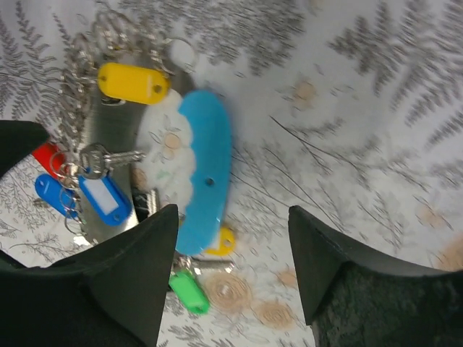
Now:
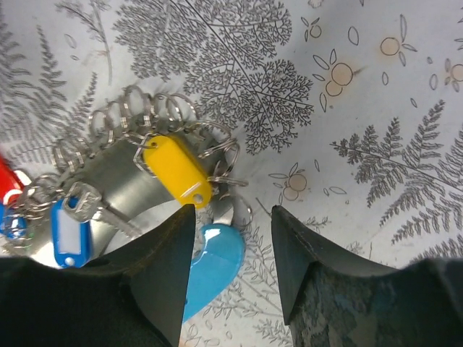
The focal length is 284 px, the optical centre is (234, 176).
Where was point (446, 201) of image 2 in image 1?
[452, 69]
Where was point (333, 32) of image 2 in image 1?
out of view
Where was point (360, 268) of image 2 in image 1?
on the gripper
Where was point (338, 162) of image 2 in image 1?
[337, 60]
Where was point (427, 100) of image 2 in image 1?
out of view
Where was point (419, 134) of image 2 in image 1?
[410, 9]
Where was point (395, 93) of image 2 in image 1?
out of view
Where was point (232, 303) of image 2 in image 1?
[271, 225]
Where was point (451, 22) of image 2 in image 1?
out of view
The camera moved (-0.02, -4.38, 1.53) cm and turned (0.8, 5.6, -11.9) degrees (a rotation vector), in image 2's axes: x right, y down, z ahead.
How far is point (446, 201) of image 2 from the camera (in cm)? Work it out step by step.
In image 1: (452, 69)
Lens distortion: small
Without the rotation = (452, 69) rotated by (-0.8, -5.6, 11.9) degrees = (425, 122)
Parallax in y = 122 - 201 = -79 px
Pixels from centre = 122 - 176 = -54 px
Depth = (focal length * move down - pixels from centre * move ahead) / parallax = (284 * (-4.38) - (-54) * 1.53) / (-79) = (-1243.92 - (-82.62)) / (-79) = -1161.3 / (-79) = 14.7 cm
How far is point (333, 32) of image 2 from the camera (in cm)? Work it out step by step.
In image 1: out of view, so can't triangulate
Estimated depth: about 13.5 cm
